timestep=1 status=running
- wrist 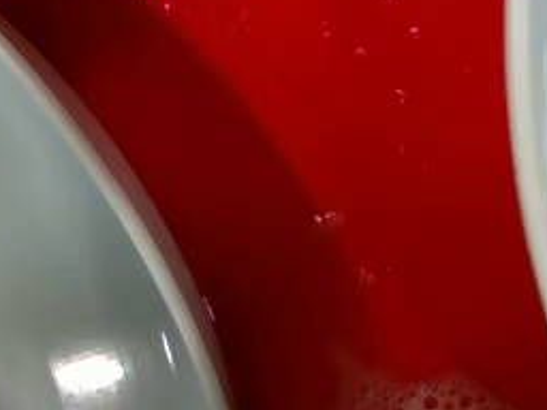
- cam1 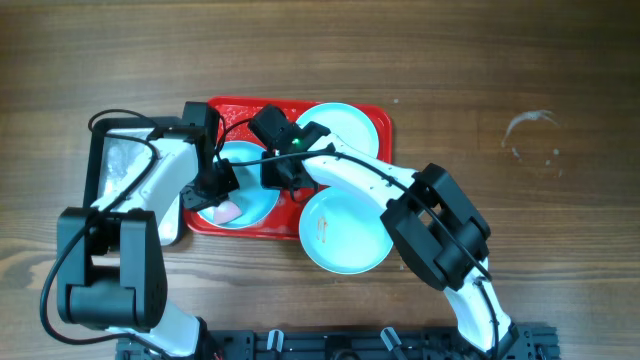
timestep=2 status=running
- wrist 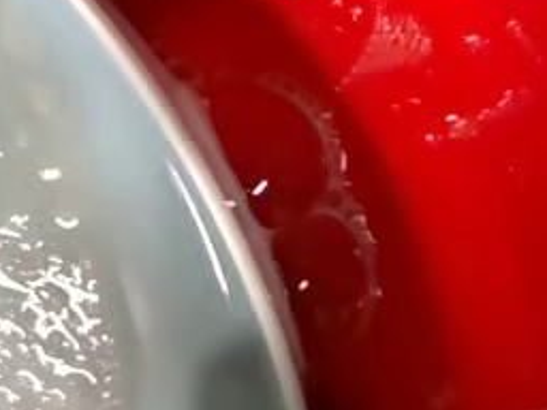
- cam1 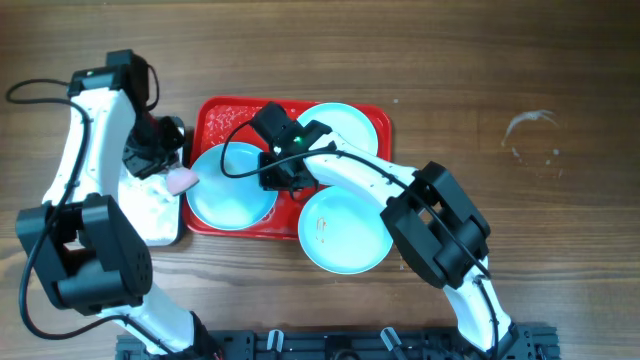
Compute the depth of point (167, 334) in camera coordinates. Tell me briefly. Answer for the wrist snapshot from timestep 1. Looking through the camera, point (167, 334) is about 9 centimeters away.
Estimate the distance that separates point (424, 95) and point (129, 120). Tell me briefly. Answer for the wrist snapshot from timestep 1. The 3D distance between point (424, 95) and point (129, 120) comes to 4 centimeters.
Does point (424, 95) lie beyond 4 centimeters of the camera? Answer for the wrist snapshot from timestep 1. Yes
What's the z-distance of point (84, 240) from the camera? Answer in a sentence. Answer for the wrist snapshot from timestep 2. From the look of it, point (84, 240) is 10 centimeters from the camera.
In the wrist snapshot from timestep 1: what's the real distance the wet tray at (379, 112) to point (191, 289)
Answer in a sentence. Point (191, 289) lies at a distance from the wet tray at (379, 112) of about 3 centimeters.
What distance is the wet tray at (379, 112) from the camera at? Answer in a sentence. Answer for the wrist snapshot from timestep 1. The distance between the camera and the wet tray at (379, 112) comes out to 8 centimeters.
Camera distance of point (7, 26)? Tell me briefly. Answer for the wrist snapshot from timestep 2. The picture puts point (7, 26) at a depth of 9 centimeters.
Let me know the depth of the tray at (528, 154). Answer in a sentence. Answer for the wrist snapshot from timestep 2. The z-distance from the camera to the tray at (528, 154) is 8 centimeters.
